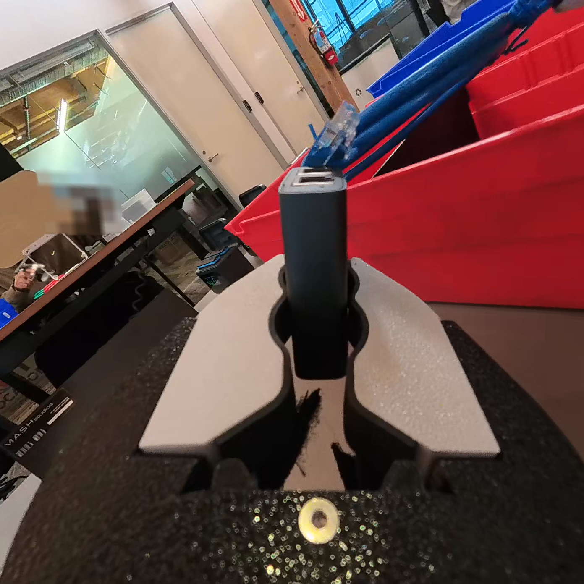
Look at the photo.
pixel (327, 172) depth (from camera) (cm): 10.0
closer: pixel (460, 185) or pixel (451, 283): pixel (460, 185)
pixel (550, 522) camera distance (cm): 5.1
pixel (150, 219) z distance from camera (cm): 157.6
